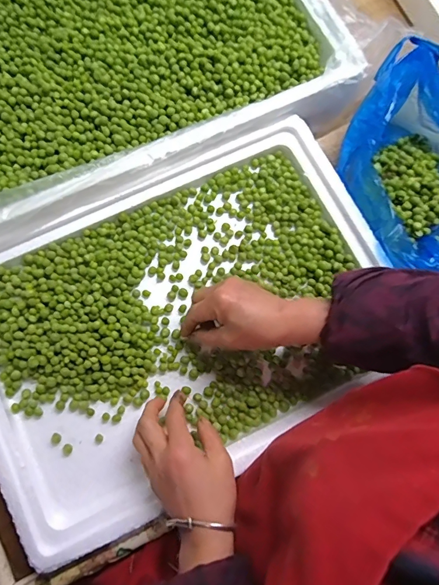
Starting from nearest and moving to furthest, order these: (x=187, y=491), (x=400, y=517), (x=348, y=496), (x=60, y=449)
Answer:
(x=400, y=517) < (x=348, y=496) < (x=187, y=491) < (x=60, y=449)

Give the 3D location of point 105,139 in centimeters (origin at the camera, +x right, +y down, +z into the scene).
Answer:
(-14.8, -19.7, 49.8)

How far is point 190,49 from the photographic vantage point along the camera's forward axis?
53.5 cm

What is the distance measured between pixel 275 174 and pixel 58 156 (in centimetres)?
28.1

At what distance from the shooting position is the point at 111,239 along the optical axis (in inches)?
19.20

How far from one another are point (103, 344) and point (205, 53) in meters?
0.406

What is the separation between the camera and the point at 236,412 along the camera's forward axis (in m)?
0.472

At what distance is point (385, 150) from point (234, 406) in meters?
0.413

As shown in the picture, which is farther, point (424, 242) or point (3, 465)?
point (424, 242)

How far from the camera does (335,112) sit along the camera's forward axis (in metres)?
0.572

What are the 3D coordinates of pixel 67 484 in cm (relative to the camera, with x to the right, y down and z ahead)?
(-17.1, 21.3, 42.4)

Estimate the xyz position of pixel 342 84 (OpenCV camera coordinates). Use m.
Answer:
(0.152, -0.268, 0.546)

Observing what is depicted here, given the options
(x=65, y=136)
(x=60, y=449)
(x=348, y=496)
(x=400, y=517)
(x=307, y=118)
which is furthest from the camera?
(x=307, y=118)

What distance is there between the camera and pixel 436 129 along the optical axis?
0.595 m

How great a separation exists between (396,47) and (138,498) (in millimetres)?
626

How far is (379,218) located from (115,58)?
1.314ft

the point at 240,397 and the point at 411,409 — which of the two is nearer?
the point at 411,409

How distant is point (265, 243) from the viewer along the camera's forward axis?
0.524 metres

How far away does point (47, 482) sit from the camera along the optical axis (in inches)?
16.42

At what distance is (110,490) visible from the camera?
16.90 inches

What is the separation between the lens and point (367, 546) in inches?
8.12

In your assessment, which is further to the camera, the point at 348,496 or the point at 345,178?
the point at 345,178

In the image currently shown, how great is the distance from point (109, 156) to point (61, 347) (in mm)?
238
